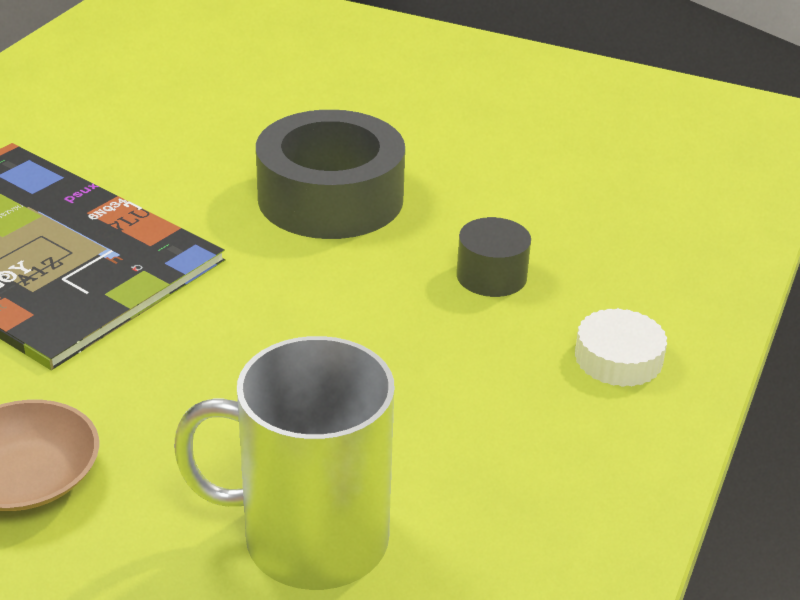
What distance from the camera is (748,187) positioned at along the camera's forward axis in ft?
3.472

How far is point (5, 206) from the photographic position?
986mm

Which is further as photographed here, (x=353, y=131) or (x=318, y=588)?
(x=353, y=131)

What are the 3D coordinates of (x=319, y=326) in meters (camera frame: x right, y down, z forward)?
(-0.055, 0.018, 0.894)

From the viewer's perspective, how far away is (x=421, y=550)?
2.405ft

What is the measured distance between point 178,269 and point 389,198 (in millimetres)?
171

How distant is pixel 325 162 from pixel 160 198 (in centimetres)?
13.5

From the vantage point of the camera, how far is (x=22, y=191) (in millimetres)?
1003

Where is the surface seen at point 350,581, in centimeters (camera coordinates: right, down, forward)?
(-2.7, 15.4, 71.1)

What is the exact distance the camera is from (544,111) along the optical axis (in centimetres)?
115.2

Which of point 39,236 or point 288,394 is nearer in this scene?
point 288,394

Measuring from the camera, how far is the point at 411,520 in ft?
2.465

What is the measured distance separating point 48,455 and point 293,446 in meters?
0.209

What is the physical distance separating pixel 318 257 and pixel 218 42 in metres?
0.373

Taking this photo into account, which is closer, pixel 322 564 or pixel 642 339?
pixel 322 564

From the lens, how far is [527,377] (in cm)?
85.7

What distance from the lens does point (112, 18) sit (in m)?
1.279

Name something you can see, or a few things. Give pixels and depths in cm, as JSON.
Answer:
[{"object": "cylinder", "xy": [493, 256], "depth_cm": 90.8}, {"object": "cap", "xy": [620, 347], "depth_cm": 85.4}]
